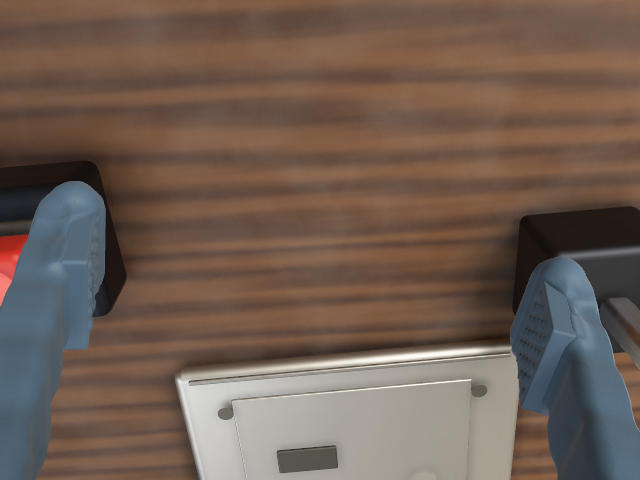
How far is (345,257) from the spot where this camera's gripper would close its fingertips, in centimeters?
22.4

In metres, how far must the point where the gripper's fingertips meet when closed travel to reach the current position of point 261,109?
0.198

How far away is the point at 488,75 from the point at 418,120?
48mm

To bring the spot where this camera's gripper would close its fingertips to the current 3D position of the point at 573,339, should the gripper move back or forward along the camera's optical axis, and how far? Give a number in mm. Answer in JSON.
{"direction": "back", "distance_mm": 37}

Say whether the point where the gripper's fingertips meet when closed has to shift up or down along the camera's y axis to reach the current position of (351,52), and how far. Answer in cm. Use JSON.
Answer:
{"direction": "up", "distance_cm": 11.7}

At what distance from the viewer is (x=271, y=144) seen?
361 mm

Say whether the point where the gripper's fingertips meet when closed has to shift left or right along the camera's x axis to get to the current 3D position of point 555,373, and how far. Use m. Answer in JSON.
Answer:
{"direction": "right", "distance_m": 0.059}

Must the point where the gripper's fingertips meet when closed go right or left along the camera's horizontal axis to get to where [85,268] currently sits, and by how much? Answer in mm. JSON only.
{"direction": "left", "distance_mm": 53}

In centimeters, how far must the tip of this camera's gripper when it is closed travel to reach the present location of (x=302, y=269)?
22.6

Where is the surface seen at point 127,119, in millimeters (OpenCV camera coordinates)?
(-116, -73, 350)

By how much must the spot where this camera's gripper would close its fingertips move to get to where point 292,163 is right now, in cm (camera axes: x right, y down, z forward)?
(-1.7, -5.6, 19.1)

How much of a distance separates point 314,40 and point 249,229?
12.8cm

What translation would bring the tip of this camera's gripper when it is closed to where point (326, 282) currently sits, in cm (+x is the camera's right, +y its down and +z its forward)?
(0.5, 2.2, 23.1)

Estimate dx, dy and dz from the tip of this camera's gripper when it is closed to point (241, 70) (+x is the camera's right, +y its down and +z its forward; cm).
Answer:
(-4.6, -10.7, 16.3)

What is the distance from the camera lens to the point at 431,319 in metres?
0.426

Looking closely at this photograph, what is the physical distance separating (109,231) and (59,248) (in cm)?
24.1

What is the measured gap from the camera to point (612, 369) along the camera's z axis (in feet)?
0.435

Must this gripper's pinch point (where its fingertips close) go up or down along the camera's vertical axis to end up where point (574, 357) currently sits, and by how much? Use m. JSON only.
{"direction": "down", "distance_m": 0.020}

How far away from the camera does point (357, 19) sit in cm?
33.0

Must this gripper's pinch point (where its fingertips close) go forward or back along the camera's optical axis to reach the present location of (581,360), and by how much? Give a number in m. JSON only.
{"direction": "back", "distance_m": 0.042}
